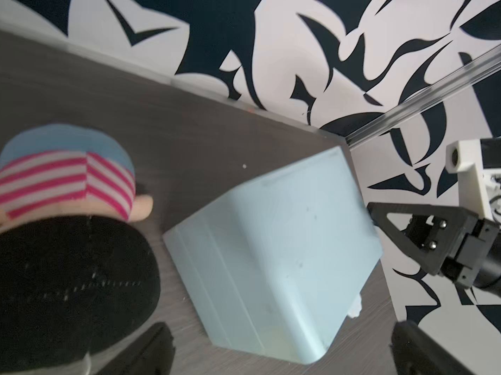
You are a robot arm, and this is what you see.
Tell me the sideways offset of the striped hat seen at column 61, row 182 relative to the end effector. Give it in meters. Return JSON. Positive means right. -> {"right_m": -0.156}
After a 0.19 metres push forward along its pointing axis, is the end effector still shy of the striped hat seen at column 61, row 182? Return JSON. -> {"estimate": false}
What is the vertical displacement of the striped hat seen at column 61, row 182 from the gripper axis in the gripper frame, in meters? Return JSON. Use signs: + is down. -> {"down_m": -0.024}
